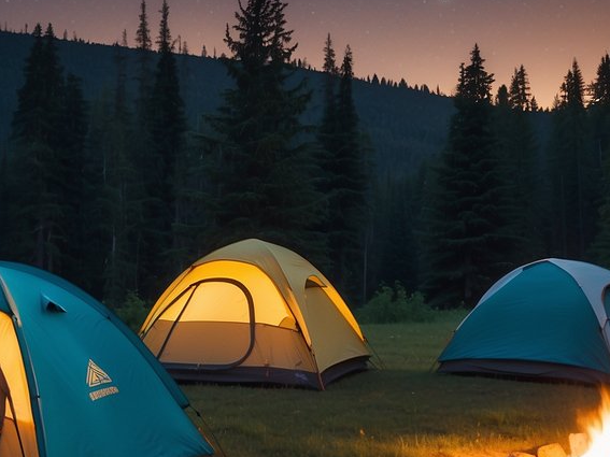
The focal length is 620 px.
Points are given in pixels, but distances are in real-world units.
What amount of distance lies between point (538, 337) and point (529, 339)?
0.13 m

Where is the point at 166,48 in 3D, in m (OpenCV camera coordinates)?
(-9.57, -12.17, 41.87)

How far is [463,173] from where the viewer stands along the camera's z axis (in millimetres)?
31894

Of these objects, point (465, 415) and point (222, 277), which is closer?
point (465, 415)

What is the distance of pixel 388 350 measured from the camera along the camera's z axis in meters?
14.6

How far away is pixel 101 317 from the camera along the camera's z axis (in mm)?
4928

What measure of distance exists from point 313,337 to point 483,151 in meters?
24.6

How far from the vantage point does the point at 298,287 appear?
9429 millimetres

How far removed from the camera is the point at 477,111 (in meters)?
31.6

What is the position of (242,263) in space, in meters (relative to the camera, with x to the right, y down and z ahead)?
(-0.99, 0.56, 9.48)

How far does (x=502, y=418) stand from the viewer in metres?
7.31

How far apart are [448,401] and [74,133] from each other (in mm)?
37158

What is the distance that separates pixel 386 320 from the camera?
79.4ft

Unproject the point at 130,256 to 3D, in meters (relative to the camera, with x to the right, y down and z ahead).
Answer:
(-11.41, 1.84, 39.25)

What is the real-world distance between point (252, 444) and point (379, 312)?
18.6 meters

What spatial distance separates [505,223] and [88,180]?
2687 centimetres

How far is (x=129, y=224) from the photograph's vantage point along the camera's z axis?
38.9 metres

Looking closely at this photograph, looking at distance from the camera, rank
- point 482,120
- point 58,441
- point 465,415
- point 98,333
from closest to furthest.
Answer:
point 58,441 < point 98,333 < point 465,415 < point 482,120

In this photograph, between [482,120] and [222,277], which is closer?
[222,277]

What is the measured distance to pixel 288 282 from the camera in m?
9.30

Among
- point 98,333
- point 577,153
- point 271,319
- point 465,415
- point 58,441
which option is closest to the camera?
point 58,441

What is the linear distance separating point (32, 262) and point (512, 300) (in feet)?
106
